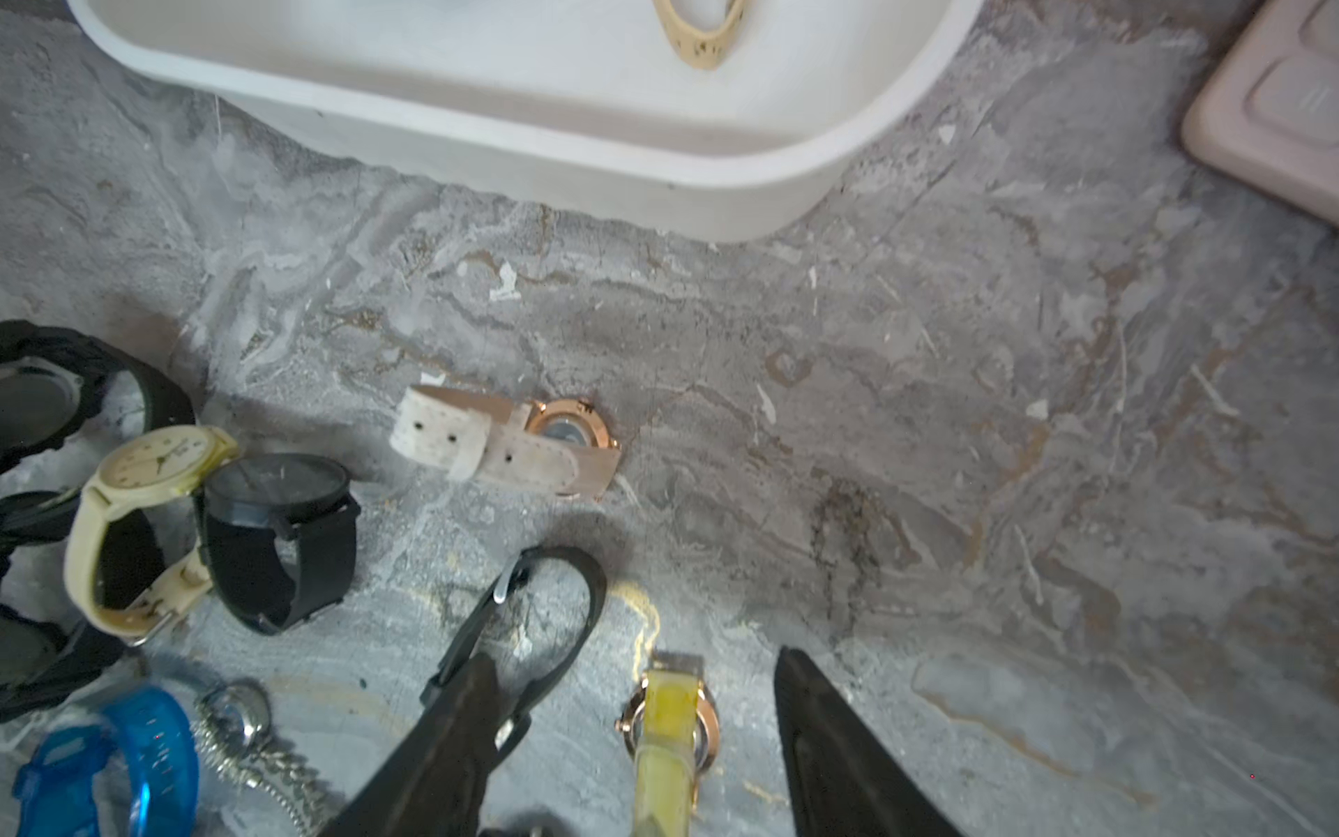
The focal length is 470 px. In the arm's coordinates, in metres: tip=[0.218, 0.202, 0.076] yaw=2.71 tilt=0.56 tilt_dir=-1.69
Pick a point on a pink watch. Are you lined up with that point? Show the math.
Pink watch: at (507, 441)
Spot straight below the gripper: (682, 585)
Error right in the picture ≈ -0.036 m
Error up in the picture ≈ 0.045 m
Picture right, in the arm's axes = (cos(yaw), sin(yaw)) = (cos(2.71), sin(2.71)) = (-0.908, 0.418)
Picture up, in the arm's axes = (-sin(yaw), cos(yaw)) = (-0.418, -0.908)
Move = error right × picture right + error up × picture up = -0.036 × (-0.908, 0.418) + 0.045 × (-0.418, -0.908) = (0.014, -0.056) m
New position = tip + move = (0.218, 0.202) + (0.014, -0.056) = (0.232, 0.146) m
Length of the move = √(0.014² + (-0.056)²) = 0.058 m
Lined up (within 0.02 m)? 0.058 ≥ 0.02, so no
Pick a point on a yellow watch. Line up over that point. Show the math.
Yellow watch: at (671, 723)
Spot straight below the gripper: (682, 585)
Error right in the picture ≈ -0.001 m
Error up in the picture ≈ -0.034 m
Picture right, in the arm's axes = (cos(yaw), sin(yaw)) = (cos(2.71), sin(2.71)) = (-0.908, 0.418)
Picture up, in the arm's axes = (-sin(yaw), cos(yaw)) = (-0.418, -0.908)
Move = error right × picture right + error up × picture up = -0.001 × (-0.908, 0.418) + (-0.034) × (-0.418, -0.908) = (0.015, 0.030) m
New position = tip + move = (0.218, 0.202) + (0.015, 0.030) = (0.233, 0.232) m
Length of the move = √(0.015² + 0.030²) = 0.034 m
Lined up before moving (within 0.02 m)? 0.034 ≥ 0.02, so no
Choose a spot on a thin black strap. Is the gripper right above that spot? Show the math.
Thin black strap: at (595, 584)
Spot straight below the gripper: (682, 585)
Error right in the picture ≈ -0.026 m
Error up in the picture ≈ 0.002 m
Picture right, in the arm's axes = (cos(yaw), sin(yaw)) = (cos(2.71), sin(2.71)) = (-0.908, 0.418)
Picture up, in the arm's axes = (-sin(yaw), cos(yaw)) = (-0.418, -0.908)
Move = error right × picture right + error up × picture up = -0.026 × (-0.908, 0.418) + 0.002 × (-0.418, -0.908) = (0.023, -0.013) m
New position = tip + move = (0.218, 0.202) + (0.023, -0.013) = (0.241, 0.189) m
Length of the move = √(0.023² + (-0.013)²) = 0.026 m
Lined up (within 0.02 m)? 0.026 ≥ 0.02, so no
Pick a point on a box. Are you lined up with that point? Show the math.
Box: at (507, 151)
Spot straight below the gripper: (682, 585)
Error right in the picture ≈ -0.032 m
Error up in the picture ≈ 0.106 m
Picture right, in the arm's axes = (cos(yaw), sin(yaw)) = (cos(2.71), sin(2.71)) = (-0.908, 0.418)
Picture up, in the arm's axes = (-sin(yaw), cos(yaw)) = (-0.418, -0.908)
Move = error right × picture right + error up × picture up = -0.032 × (-0.908, 0.418) + 0.106 × (-0.418, -0.908) = (-0.015, -0.110) m
New position = tip + move = (0.218, 0.202) + (-0.015, -0.110) = (0.203, 0.092) m
Length of the move = √((-0.015)² + (-0.110)²) = 0.111 m
Lined up (within 0.02 m)? 0.111 ≥ 0.02, so no
